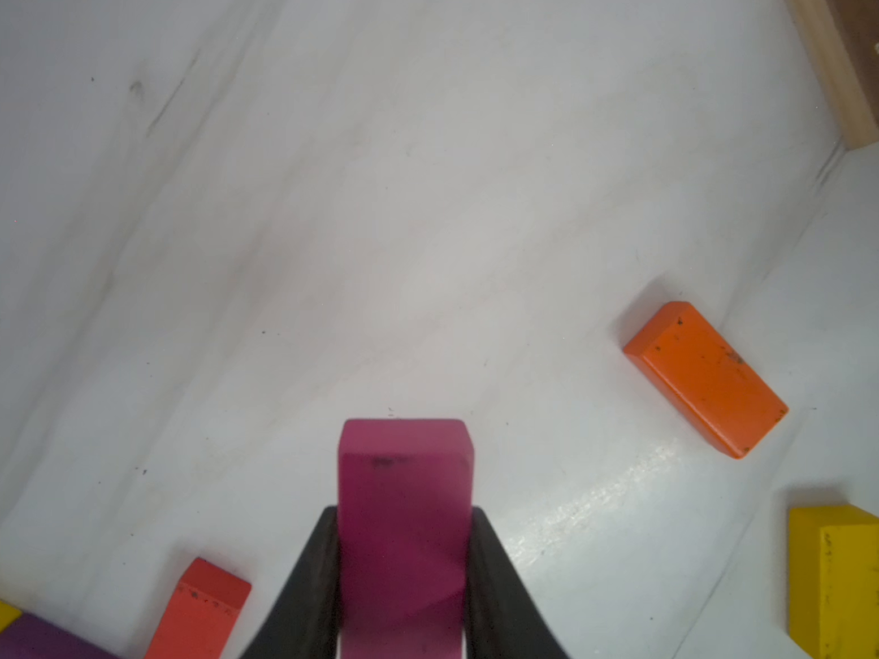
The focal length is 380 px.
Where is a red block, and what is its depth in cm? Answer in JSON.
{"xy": [206, 602], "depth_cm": 16.3}
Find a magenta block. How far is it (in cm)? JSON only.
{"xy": [406, 461], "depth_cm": 7.6}
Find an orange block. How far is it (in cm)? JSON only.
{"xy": [681, 353], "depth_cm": 15.6}
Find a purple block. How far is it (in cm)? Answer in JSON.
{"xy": [33, 640], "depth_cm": 17.1}
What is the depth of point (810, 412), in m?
0.171
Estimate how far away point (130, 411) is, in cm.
17.2
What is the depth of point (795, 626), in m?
0.173
